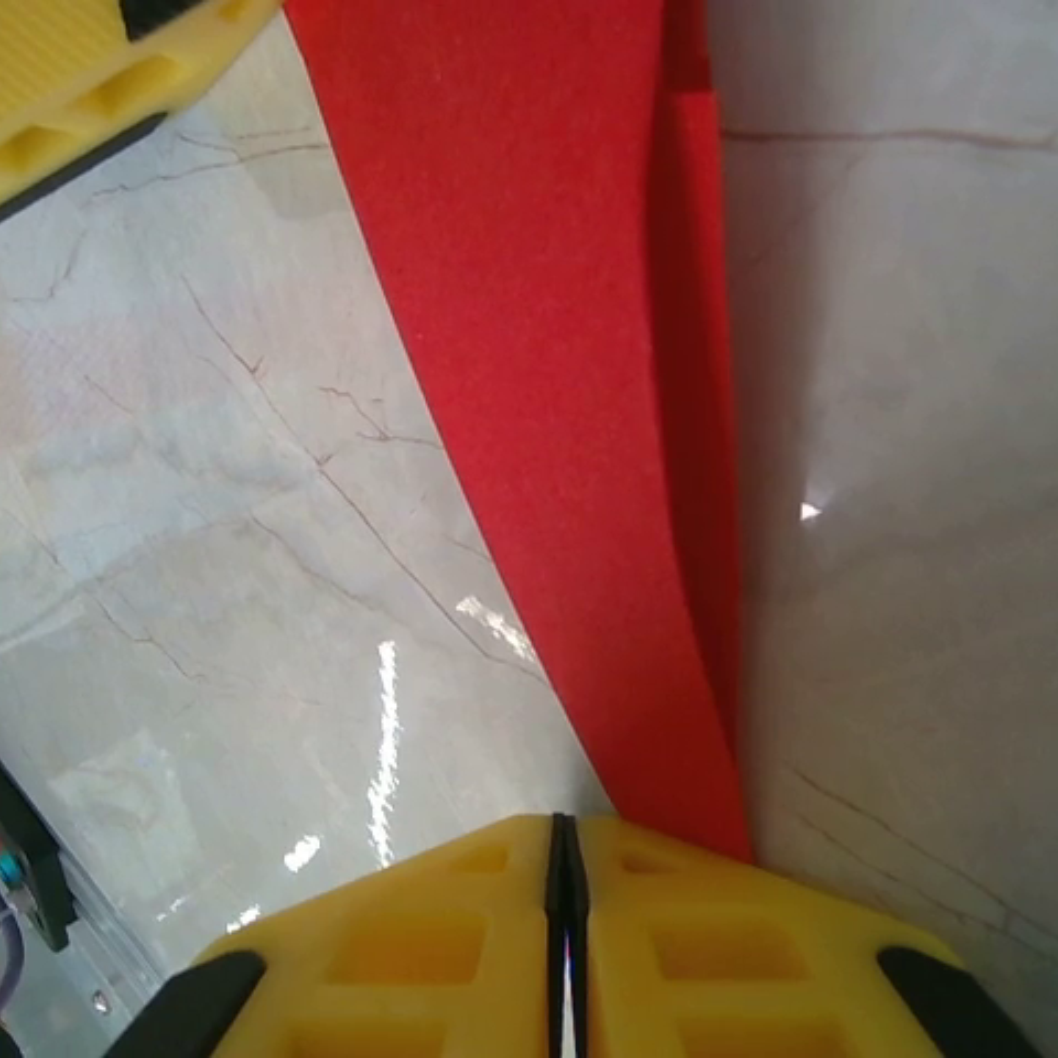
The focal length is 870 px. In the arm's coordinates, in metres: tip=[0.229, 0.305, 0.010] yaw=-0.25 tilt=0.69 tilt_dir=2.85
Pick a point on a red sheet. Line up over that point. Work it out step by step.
Red sheet: pixel (525, 144)
Spot straight below the gripper: (585, 844)
Error right in the image ≈ -0.001 m
Error up in the image ≈ 0.070 m
Image right, in the arm's axes = (cos(yaw), sin(yaw)) = (cos(-0.25), sin(-0.25)) = (0.969, -0.247)
Image up, in the arm's axes = (-sin(yaw), cos(yaw)) = (0.247, 0.969)
Move = error right · image right + error up · image up = -0.001 · (0.969, -0.247) + 0.070 · (0.247, 0.969) = (0.016, 0.068) m
Target = tip + move = (0.229, 0.305) + (0.016, 0.068) = (0.245, 0.373) m
Length of the move = √(0.016² + 0.068²) = 0.070 m
Lined up to begin with (within 0.02 m)? 0.070 ≥ 0.02, so no
